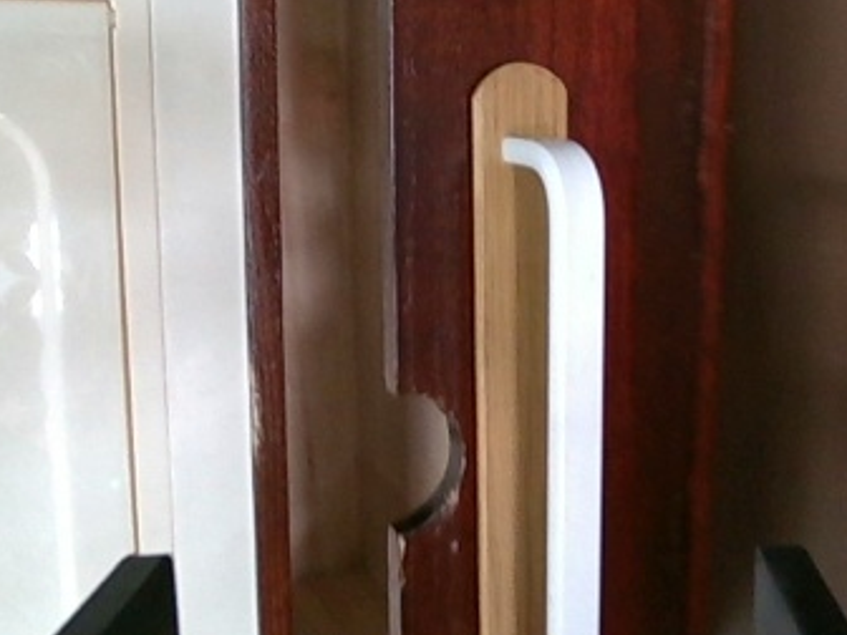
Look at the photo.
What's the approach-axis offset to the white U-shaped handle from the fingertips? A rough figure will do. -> about 8 centimetres
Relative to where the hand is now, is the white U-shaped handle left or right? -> right
